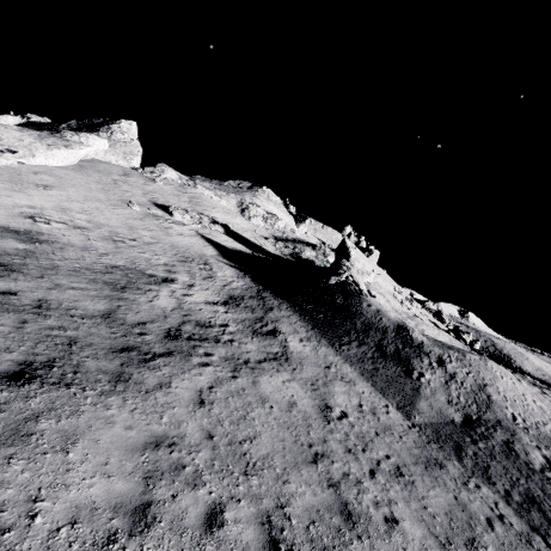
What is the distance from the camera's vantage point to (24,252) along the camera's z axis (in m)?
14.5

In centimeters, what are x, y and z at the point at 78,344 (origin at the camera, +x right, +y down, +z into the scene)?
(-521, 178, 1016)

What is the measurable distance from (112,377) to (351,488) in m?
6.01

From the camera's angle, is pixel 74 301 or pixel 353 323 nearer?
pixel 74 301

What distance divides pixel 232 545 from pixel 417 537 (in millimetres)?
4317

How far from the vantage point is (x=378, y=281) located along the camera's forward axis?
2292 inches

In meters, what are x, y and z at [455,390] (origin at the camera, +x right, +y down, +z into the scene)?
(7.90, 4.92, 17.80)

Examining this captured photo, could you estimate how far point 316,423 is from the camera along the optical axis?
452 inches

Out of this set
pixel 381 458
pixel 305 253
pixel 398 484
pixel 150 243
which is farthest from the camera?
pixel 305 253

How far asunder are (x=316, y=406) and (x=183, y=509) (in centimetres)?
678

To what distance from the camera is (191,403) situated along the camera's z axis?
9721 mm

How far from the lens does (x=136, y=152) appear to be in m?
42.5

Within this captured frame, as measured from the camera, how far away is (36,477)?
5702mm

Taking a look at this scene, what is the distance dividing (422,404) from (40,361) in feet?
44.3

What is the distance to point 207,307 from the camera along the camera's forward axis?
18.1m

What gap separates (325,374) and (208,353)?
4.94 meters

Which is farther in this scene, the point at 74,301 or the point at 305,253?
the point at 305,253

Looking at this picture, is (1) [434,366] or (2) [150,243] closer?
(1) [434,366]

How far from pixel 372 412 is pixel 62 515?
10695mm

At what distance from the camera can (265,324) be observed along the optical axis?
1870 centimetres

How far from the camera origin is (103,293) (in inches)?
569

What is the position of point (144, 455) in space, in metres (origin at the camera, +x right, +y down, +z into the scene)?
(-2.38, 3.20, 7.21)

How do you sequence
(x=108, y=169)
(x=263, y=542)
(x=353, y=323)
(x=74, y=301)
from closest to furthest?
(x=263, y=542) → (x=74, y=301) → (x=353, y=323) → (x=108, y=169)
